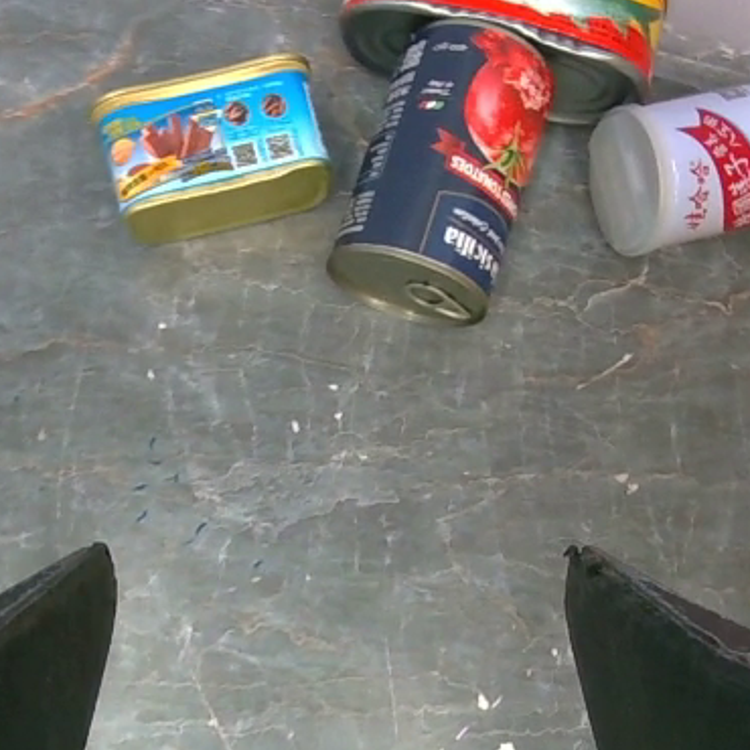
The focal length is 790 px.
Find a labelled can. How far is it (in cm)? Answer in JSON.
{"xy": [448, 159], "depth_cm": 31.9}
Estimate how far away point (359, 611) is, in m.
0.38
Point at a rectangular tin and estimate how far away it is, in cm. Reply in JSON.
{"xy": [217, 148], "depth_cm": 33.3}
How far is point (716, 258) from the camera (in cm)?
40.2
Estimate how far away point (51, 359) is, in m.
0.37
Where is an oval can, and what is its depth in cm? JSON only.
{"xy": [596, 41], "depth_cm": 33.4}
